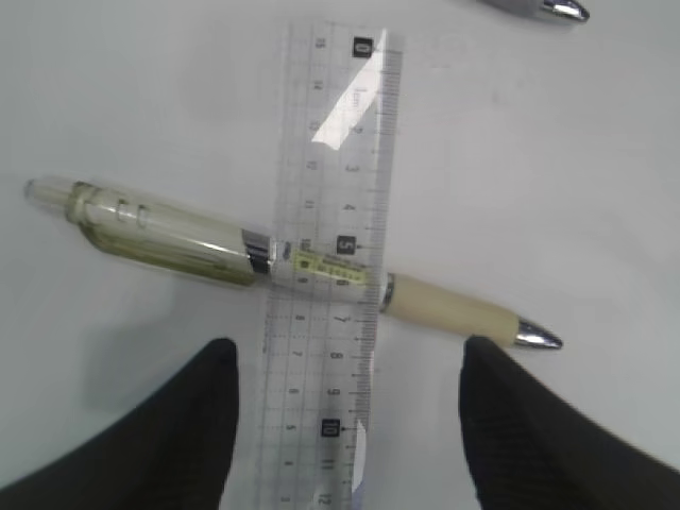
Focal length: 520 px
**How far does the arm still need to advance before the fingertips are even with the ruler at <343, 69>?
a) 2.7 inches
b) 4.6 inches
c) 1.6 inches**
c

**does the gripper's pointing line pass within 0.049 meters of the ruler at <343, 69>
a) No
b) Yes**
a

